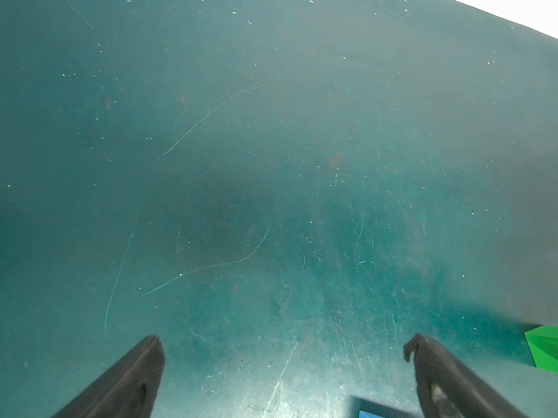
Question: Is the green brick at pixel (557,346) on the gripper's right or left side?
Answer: right

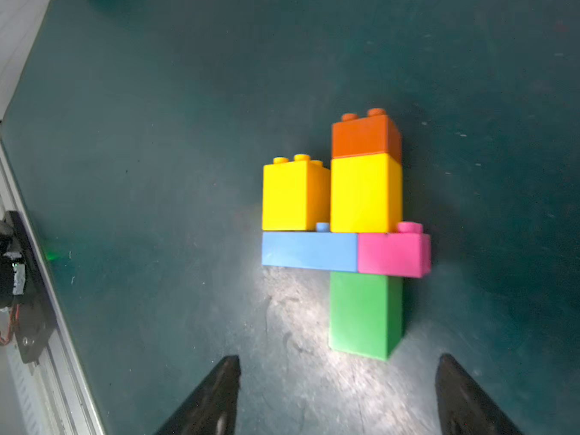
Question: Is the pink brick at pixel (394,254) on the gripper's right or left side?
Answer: right

